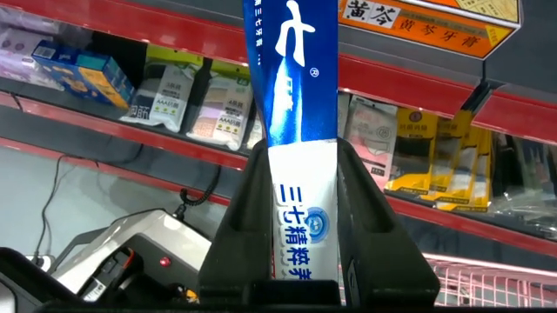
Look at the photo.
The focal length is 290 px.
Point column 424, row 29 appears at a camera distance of 27.4 centimeters.
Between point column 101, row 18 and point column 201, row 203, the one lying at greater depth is point column 201, row 203.
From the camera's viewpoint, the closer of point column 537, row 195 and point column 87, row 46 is point column 537, row 195.
